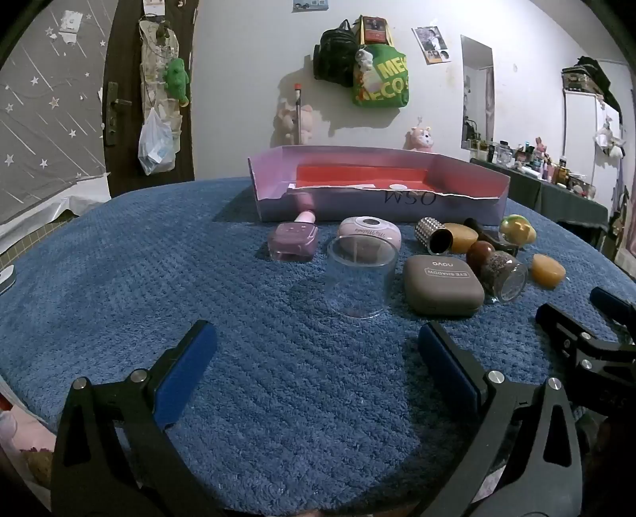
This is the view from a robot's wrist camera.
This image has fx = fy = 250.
Operator: Which lies at a shorter distance from the camera: the blue mat at <119, 278> or the open purple box at <274, 207>?
A) the blue mat
B) the open purple box
Robot: A
Operator: What is the depth value of the studded tube at <431, 235>?
A) 18.0 centimeters
B) 12.3 centimeters
C) 8.4 centimeters
Robot: A
Operator: Quick one: the surface at <463, 105> or the glitter bottle at <503, 275>, which is farther out from the camera?
A) the glitter bottle at <503, 275>
B) the surface at <463, 105>
Robot: B
Operator: what depth is the surface at <404, 223> at
A) 25.3 centimeters
B) 39.0 centimeters
Robot: A
Operator: Tell which is farther away: the brown eyeshadow case at <441, 284> or the purple nail polish bottle at <293, 241>.
A) the purple nail polish bottle
B) the brown eyeshadow case
Robot: A
